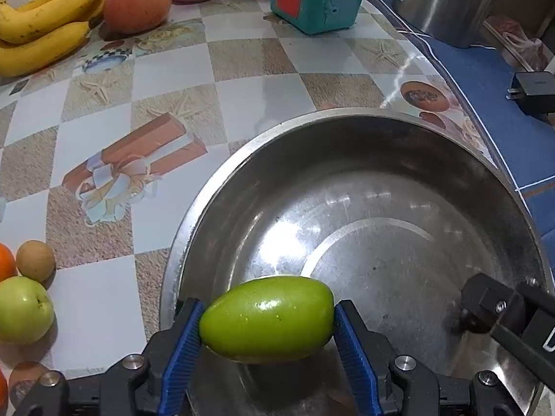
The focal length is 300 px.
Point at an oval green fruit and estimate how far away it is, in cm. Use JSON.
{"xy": [267, 319], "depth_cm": 10.6}
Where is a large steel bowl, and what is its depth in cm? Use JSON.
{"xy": [357, 128], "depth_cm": 16.7}
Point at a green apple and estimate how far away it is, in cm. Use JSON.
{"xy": [19, 309], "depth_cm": 11.0}
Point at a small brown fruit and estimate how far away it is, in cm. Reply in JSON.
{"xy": [36, 259], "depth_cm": 13.4}
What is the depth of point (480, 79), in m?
0.253
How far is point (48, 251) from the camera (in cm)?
14.3
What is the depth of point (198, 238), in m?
0.133
